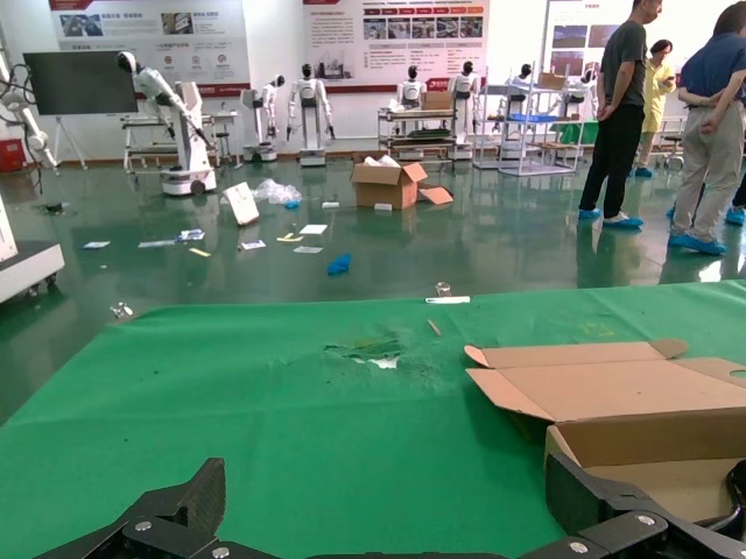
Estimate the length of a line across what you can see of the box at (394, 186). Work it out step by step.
Actual size ≈ 54.8 cm
Endpoints: (356, 187), (418, 186)
Size in the image = √((418 - 356)² + (187 - 186)²) = 62 px
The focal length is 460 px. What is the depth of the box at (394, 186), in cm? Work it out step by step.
Distance from the camera = focal length × actual size / size in the image = 460 × 54.8 / 62 = 406.6 cm
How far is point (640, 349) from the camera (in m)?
0.621
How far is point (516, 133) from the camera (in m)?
5.433
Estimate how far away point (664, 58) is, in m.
4.515
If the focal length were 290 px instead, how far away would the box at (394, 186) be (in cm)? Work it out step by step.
Distance from the camera = focal length × actual size / size in the image = 290 × 54.8 / 62 = 256.3 cm
